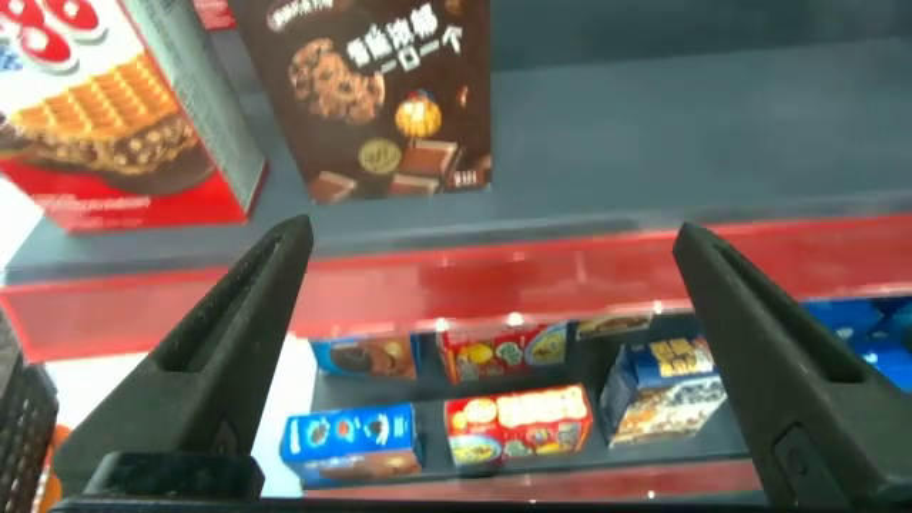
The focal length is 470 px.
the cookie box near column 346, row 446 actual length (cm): 12.7
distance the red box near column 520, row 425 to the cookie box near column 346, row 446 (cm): 16.3
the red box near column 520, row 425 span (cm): 13.7
